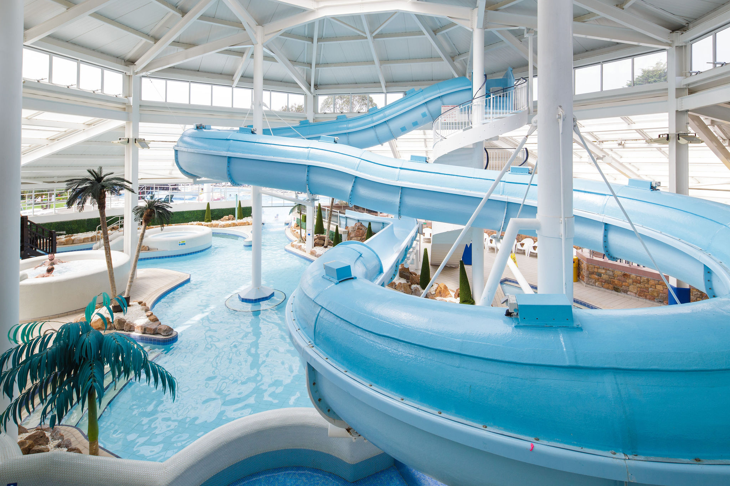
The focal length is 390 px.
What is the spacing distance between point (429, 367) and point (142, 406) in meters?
5.97

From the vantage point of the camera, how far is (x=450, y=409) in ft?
7.60

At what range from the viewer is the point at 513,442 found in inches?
81.7

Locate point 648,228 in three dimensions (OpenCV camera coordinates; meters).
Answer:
(2.93, -0.15, 4.07)

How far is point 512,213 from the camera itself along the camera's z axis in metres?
5.52

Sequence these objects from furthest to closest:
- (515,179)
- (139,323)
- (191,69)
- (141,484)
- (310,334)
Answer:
1. (191,69)
2. (139,323)
3. (515,179)
4. (141,484)
5. (310,334)

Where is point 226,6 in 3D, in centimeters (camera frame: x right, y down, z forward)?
(-402, -687, 1145)

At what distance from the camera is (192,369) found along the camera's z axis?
24.8 feet

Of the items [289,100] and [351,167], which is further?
[289,100]

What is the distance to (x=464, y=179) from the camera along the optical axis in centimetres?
581

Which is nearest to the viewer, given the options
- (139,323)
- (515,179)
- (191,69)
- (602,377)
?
(602,377)

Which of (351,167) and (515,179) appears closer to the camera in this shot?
(515,179)

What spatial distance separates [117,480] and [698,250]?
240 inches

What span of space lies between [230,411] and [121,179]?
751cm

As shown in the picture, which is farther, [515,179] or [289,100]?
[289,100]

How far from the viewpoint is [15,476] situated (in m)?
3.97

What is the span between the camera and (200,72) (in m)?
14.3

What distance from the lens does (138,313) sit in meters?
9.74

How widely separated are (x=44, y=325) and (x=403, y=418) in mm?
9678

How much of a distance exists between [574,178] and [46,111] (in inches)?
464

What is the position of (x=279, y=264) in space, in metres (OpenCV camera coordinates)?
(-3.38, 0.85, 15.69)

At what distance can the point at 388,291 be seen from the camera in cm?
330

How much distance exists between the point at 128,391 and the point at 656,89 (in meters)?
12.6
